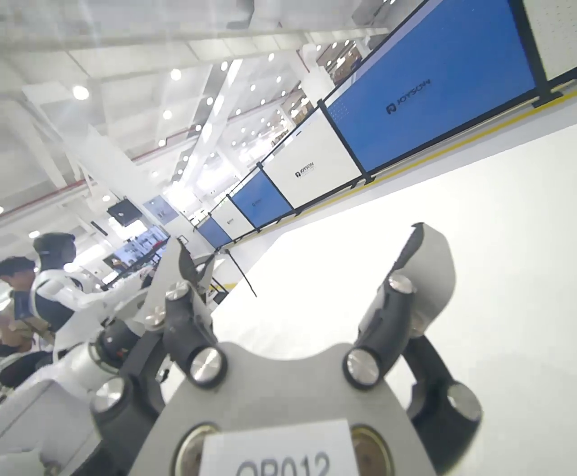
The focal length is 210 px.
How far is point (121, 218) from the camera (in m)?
4.16
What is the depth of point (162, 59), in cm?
399.4
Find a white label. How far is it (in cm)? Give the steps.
Location: (311, 448)
Endpoints: (203, 447), (352, 447)
Apparent size = 352 - 203 = 149 px
Real size: about 3.2 cm
Distance from the camera = focal length * real size / apparent size = 210 * 3.2 / 149 = 4.5 cm
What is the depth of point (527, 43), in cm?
132.3
